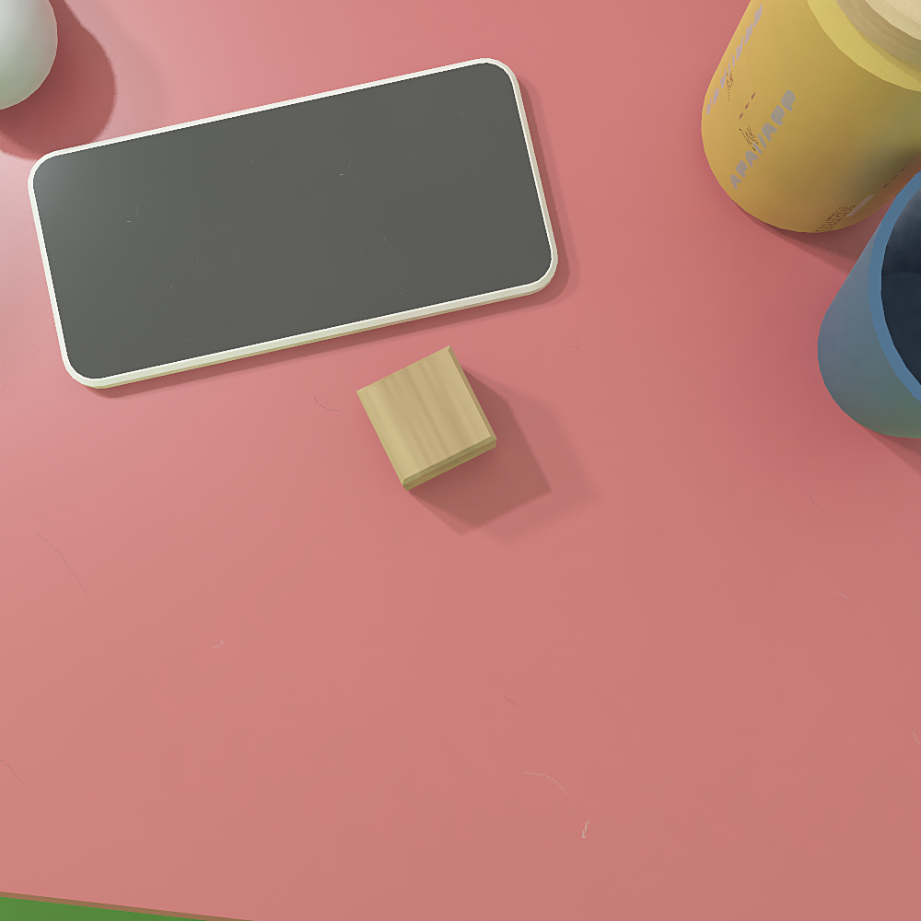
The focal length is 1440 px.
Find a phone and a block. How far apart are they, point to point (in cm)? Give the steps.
Phone: pixel (292, 223), depth ≈ 43.0 cm
Block: pixel (427, 418), depth ≈ 40.4 cm
Offset across the image ≈ 7.2 cm
Depth offset = 43.0 - 40.4 = 2.6 cm
Total distance = √(offset across the image² + depth offset²) = √(7.2² + 2.6²) = 7.7 cm
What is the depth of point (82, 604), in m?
0.430
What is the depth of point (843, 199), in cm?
39.4
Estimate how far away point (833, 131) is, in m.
0.346
